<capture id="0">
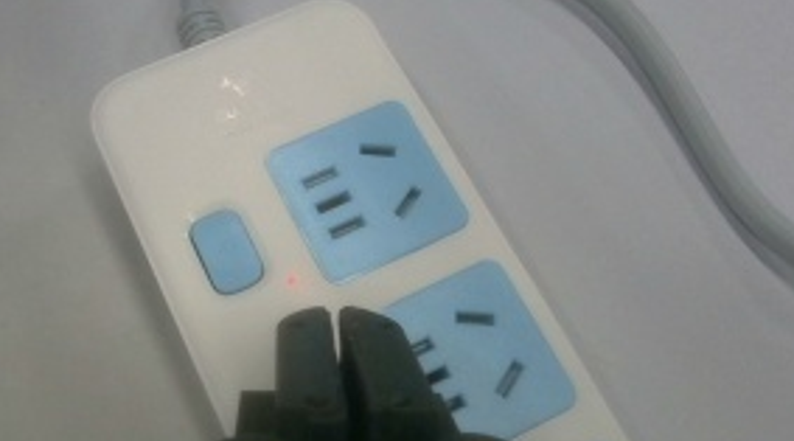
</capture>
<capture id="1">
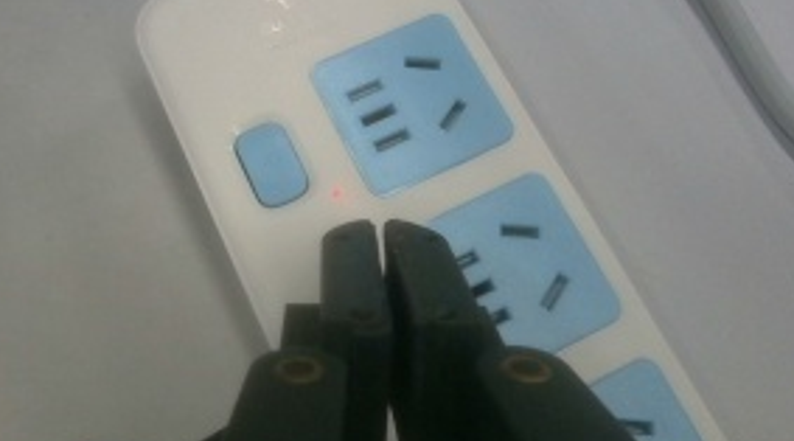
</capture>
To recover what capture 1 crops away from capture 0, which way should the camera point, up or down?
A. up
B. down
A. up
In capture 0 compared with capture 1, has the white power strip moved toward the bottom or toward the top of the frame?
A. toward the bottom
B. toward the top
A. toward the bottom
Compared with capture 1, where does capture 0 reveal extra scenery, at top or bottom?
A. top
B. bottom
A. top
